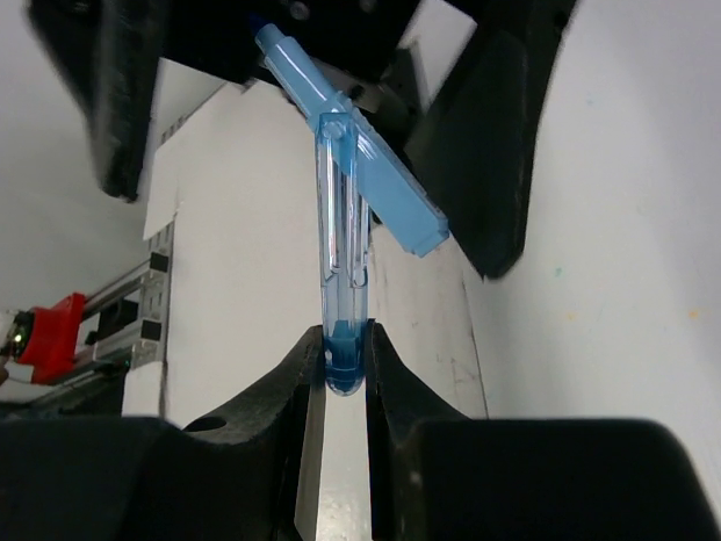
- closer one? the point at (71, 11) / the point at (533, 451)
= point at (533, 451)
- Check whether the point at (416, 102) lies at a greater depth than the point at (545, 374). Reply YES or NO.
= YES
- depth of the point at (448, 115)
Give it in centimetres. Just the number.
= 15.1
